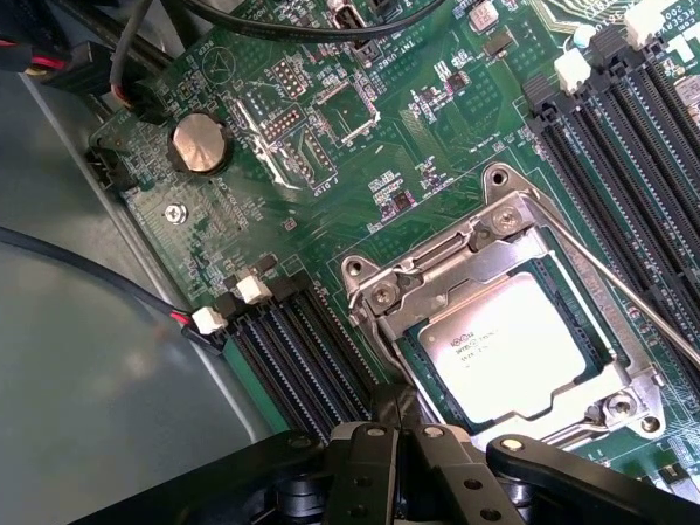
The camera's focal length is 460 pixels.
depth of the point at 615,334
Spell it out. Answer: Fourteen centimetres.
Give the depth of the cpu near 508,343 relative to the camera. Spell it out. Answer: Fourteen centimetres.
need distance the point at 150,186 to the cpu near 508,343
Spell it out. Answer: Fourteen centimetres.
How far is the point at 483,78 to the point at 304,70? Spell it out. Answer: Six centimetres.
What is the distance between the camera and the point at 494,104? Spell it out. Answer: Fourteen centimetres.
Depth-wise, the point at 304,70 or the point at 14,283: which comes first? Answer: The point at 14,283.
Need depth of the point at 150,186 from the camera. Spell it out. Answer: Seventeen centimetres.
